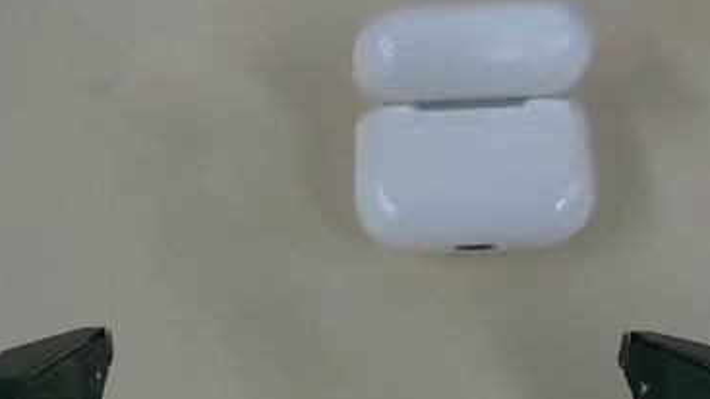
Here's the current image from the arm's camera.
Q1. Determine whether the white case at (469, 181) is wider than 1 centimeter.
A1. yes

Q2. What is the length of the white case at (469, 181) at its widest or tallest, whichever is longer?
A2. Looks like 5.2 centimeters.

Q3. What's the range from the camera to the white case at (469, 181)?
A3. About 16.6 centimeters from the camera.

